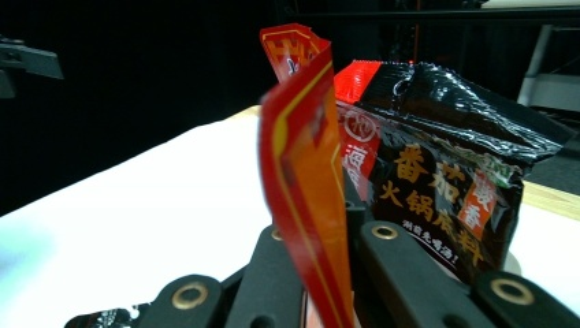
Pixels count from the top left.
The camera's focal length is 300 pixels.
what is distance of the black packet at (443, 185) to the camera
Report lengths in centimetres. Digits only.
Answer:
16.4
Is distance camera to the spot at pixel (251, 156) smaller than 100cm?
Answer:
yes
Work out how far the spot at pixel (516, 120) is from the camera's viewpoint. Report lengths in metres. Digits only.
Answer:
0.113
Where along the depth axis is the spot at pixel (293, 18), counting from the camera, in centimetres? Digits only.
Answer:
139.4
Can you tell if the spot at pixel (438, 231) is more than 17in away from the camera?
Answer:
no
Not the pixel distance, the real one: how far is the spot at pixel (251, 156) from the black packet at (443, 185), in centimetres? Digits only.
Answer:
39.7
